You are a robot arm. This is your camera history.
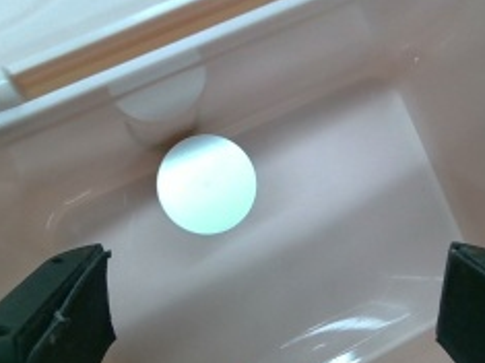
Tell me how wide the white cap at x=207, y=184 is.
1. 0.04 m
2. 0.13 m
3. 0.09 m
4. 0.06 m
1
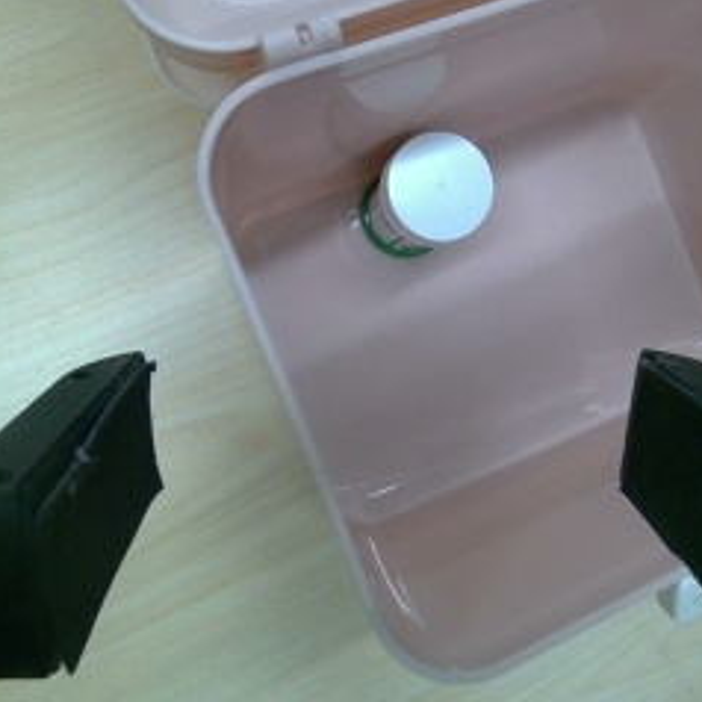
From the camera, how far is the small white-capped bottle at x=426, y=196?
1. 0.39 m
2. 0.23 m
2
